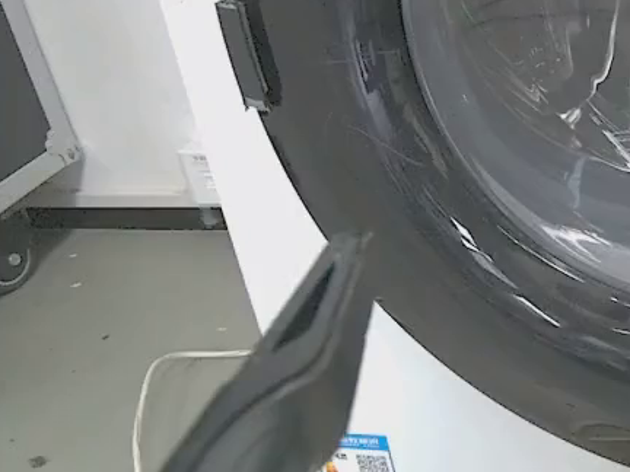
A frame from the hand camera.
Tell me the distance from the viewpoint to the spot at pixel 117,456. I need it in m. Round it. Its depth is about 0.87 meters.
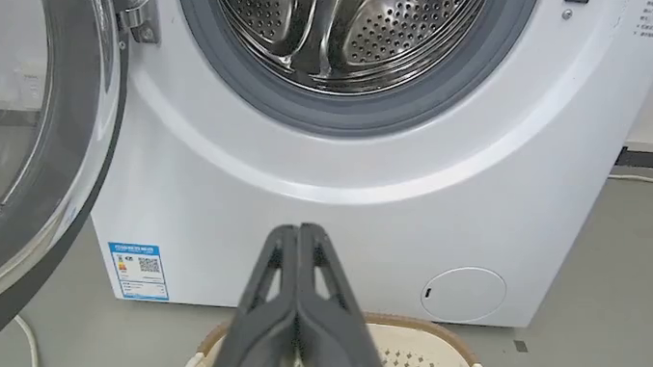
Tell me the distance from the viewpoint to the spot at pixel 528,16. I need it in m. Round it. Its depth is about 0.46 meters.
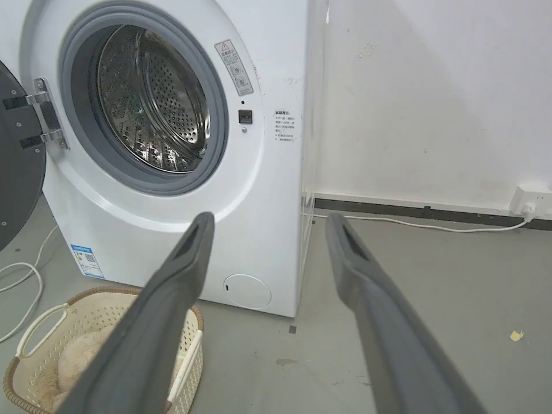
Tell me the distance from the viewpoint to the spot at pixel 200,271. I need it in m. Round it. Its depth is about 0.09 meters.
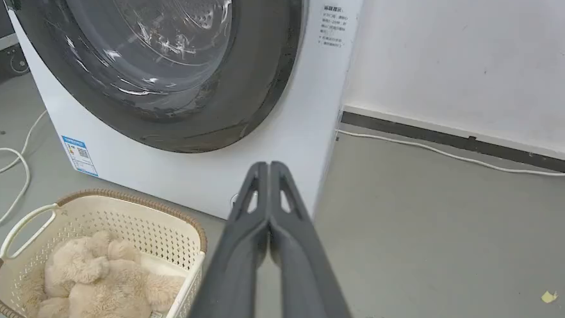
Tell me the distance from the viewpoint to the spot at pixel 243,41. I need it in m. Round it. Its depth is about 0.38 meters.
